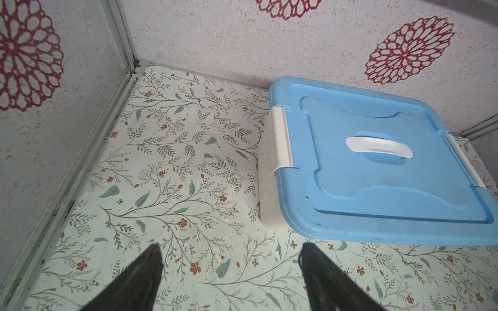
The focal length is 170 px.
<question>What's the along-axis gap between the gripper tips and the handle at pixel column 360, row 144 (mm)?</question>
<answer>approximately 172mm</answer>
<question>The blue lid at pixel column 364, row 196 is how far from the camera (mm)?</question>
<answer>approximately 221mm</answer>
<question>Estimate how far the handle at pixel column 360, row 144 sits to the left or right of the gripper tips. Use mm.</question>
<answer>right by 190mm</answer>
<question>How big is the sideways gap from the hand to the blue lid, and which way (mm)?</question>
<answer>right by 167mm</answer>
